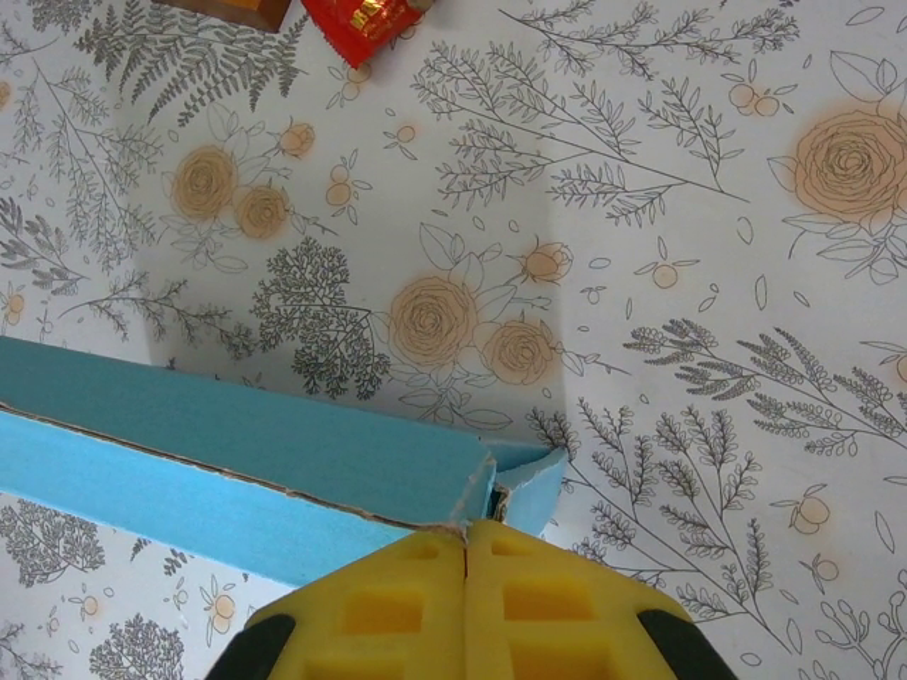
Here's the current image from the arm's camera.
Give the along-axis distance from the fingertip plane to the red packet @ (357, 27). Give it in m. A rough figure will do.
0.22 metres or so.
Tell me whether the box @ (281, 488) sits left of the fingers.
yes
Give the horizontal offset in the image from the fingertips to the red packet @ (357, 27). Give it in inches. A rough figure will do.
About 2 inches to the left.
